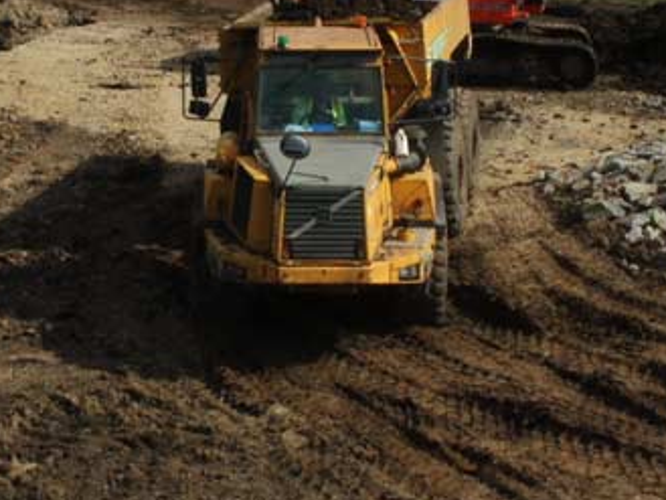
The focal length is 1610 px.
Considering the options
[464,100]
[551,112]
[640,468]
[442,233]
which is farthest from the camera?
[551,112]

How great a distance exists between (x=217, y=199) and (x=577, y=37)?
1232 centimetres

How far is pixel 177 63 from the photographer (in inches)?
1016

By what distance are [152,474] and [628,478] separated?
11.1 ft

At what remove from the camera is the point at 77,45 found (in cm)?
2738

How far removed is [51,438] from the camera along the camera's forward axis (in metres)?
12.1

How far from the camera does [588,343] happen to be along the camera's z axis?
1419cm

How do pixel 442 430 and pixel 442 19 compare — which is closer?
pixel 442 430

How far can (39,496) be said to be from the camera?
1111 centimetres

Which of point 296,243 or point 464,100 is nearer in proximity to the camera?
point 296,243

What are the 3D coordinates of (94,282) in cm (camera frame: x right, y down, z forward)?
(-234, 32, 1571)

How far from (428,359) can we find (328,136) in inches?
82.8

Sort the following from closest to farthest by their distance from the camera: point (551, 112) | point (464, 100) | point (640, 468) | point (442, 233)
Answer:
1. point (640, 468)
2. point (442, 233)
3. point (464, 100)
4. point (551, 112)

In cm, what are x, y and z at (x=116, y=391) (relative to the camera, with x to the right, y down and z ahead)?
(-175, 114, 1298)

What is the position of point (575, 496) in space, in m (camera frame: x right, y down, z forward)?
(1.68, 1.71, 11.40)

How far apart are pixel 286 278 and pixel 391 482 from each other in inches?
83.3

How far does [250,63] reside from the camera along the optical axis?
49.3ft

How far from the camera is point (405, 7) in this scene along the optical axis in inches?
688

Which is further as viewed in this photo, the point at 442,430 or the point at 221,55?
the point at 221,55

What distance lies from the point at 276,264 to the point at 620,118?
1078cm

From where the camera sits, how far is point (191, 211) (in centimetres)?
1759

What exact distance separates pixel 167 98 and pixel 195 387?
10974mm

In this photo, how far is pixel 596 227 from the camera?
1666 centimetres
